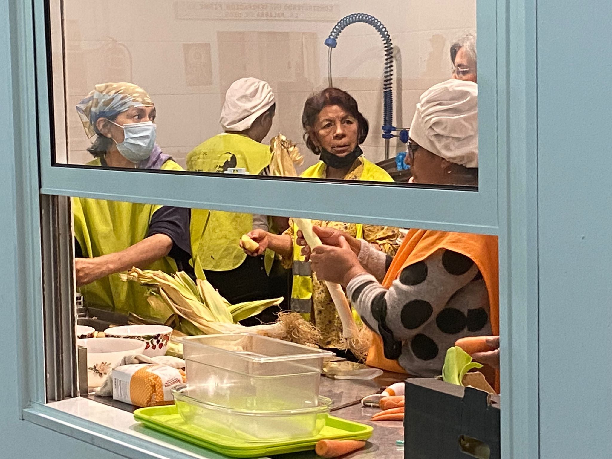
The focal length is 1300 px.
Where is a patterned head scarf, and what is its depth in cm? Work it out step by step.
Location: (110, 103)
Endpoints: (79, 116), (144, 89)
Apparent size = √((144 - 79)² + (116 - 89)²) = 70 px
Actual size ≈ 23.3 cm
Distance from the camera = focal length × actual size / apparent size = 1300 × 23.3 / 70 = 432.7 cm
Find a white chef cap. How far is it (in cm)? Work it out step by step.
Location: (448, 122)
Endpoints: (444, 81), (453, 162)
Apparent size = √((453 - 444)² + (162 - 81)²) = 81 px
Actual size ≈ 21.7 cm
Distance from the camera = focal length × actual size / apparent size = 1300 × 21.7 / 81 = 348.3 cm
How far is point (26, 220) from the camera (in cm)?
449.0
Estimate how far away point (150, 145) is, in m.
4.190
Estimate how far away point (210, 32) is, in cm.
399.9
